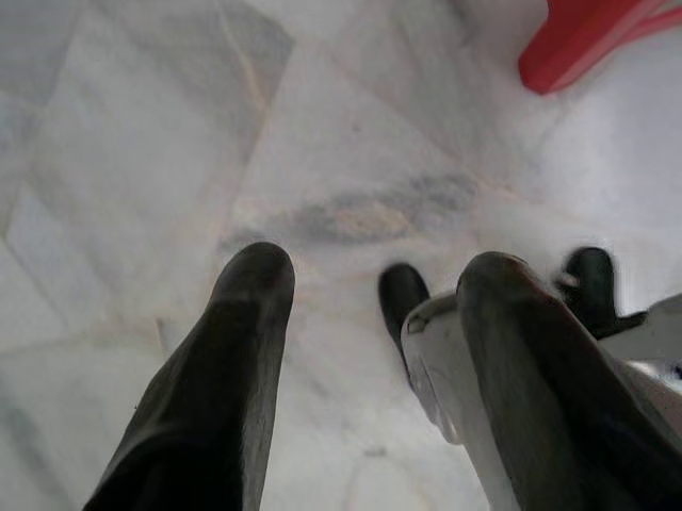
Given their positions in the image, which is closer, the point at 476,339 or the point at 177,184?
the point at 476,339

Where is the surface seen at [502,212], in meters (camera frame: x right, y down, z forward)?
(0.227, -0.062, 0.619)

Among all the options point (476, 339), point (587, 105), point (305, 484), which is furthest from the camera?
point (305, 484)

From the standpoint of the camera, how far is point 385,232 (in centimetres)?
63.2

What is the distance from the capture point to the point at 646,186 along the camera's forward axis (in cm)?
60.8

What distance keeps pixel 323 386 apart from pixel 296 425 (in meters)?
0.075

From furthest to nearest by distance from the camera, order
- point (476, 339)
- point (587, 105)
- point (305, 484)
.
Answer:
1. point (305, 484)
2. point (587, 105)
3. point (476, 339)

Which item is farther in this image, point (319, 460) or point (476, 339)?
point (319, 460)

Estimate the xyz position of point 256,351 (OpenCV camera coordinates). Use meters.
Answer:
(-0.014, 0.015, 0.067)

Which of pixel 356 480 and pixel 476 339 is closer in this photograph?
pixel 476 339

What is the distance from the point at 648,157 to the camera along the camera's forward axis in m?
0.605

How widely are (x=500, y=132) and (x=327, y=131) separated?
248 mm

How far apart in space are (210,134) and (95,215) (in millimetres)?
222

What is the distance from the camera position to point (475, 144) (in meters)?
0.616

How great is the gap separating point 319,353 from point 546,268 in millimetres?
355

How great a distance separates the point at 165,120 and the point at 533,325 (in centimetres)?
68.3

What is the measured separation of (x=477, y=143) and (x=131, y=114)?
51.8 cm

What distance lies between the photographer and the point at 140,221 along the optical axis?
65.9cm

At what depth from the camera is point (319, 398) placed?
0.656 meters

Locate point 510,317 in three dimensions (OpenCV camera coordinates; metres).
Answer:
(0.030, 0.011, 0.077)

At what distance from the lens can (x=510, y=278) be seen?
8.7cm

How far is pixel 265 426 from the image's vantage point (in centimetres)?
8.3

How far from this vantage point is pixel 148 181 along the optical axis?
654 mm
